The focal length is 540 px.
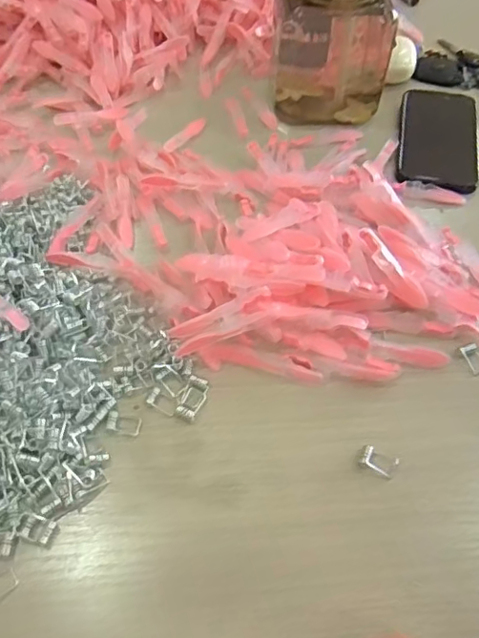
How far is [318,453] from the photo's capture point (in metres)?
0.354

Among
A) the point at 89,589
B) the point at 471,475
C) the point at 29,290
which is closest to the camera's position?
the point at 89,589

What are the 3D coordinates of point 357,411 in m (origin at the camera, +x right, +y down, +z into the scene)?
(0.079, 0.063, 0.371)

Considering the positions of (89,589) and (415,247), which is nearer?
(89,589)

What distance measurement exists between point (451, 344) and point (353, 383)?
0.276 ft

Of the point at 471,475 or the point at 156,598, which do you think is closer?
the point at 156,598

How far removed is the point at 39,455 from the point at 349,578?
0.652ft

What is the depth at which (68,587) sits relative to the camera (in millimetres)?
302

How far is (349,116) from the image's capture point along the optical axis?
1.901 ft

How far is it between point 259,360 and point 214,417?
0.176ft

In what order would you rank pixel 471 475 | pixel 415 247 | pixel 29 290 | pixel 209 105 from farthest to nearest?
pixel 209 105 > pixel 415 247 > pixel 29 290 > pixel 471 475

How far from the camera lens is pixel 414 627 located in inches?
11.75

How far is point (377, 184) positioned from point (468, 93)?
203 millimetres

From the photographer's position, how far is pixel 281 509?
33.3 centimetres

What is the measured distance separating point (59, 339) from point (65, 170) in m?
0.202

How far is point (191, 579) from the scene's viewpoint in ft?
1.020

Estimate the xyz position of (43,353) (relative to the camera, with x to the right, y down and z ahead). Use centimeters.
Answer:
(-14.1, 2.5, 38.2)

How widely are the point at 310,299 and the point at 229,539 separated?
0.178 meters

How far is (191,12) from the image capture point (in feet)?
2.124

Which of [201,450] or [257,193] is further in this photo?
[257,193]

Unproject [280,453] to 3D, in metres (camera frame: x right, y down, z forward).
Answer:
(0.026, 0.087, 0.353)

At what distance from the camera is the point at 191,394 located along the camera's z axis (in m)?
0.374

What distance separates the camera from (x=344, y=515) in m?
0.332
